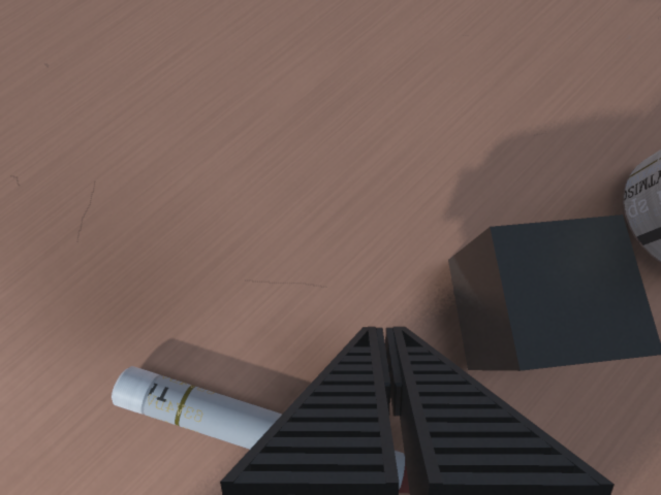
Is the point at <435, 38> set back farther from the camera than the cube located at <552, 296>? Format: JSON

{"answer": true}

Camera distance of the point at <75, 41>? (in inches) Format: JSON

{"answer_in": 7.6}

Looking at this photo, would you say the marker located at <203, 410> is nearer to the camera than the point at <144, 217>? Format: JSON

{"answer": true}

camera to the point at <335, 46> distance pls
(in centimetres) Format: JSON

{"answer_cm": 19.6}

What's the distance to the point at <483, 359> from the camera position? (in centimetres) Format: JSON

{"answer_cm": 14.5}

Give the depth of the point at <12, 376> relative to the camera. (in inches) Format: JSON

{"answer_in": 6.1}

